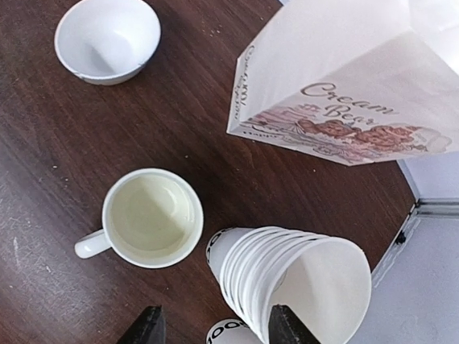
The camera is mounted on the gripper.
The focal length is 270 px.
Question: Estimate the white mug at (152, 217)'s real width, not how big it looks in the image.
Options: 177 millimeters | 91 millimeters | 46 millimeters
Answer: 91 millimeters

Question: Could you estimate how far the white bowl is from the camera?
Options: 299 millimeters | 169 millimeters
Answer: 299 millimeters

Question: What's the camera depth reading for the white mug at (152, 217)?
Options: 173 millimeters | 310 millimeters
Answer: 310 millimeters

